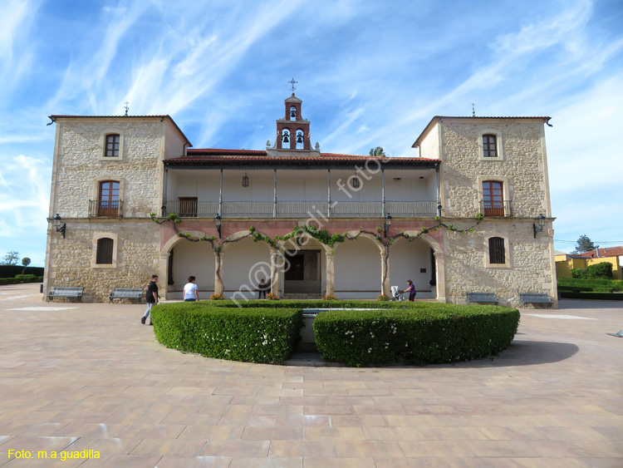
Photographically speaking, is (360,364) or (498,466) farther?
(360,364)

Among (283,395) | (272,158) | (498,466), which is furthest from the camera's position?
(272,158)

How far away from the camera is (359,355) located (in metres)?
5.79

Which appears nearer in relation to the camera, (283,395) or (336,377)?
(283,395)

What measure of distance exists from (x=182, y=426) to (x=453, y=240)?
1575cm

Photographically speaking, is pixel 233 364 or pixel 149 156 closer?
pixel 233 364

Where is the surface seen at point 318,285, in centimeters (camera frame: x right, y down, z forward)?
(38, 276, 1894)

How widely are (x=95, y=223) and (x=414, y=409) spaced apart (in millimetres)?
17388

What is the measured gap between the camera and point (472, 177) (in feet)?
56.8

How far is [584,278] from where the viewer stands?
3688 cm

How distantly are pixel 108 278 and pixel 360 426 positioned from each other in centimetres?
1652

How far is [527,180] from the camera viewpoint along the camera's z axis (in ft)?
56.8

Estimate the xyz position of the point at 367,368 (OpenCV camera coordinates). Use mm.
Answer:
(910, 2185, 5730)

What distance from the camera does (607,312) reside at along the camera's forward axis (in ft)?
49.6

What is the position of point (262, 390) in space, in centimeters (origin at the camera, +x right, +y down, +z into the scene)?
(-63, 203, 458)

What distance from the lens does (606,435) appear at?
11.0 feet

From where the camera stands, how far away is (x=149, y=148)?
17.3m

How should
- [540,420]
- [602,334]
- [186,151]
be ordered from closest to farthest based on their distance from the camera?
[540,420], [602,334], [186,151]

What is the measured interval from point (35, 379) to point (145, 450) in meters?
3.12

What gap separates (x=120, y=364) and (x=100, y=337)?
9.38ft

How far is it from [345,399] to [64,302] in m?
17.0

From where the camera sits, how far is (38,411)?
3.77 meters

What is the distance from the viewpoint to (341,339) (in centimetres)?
580
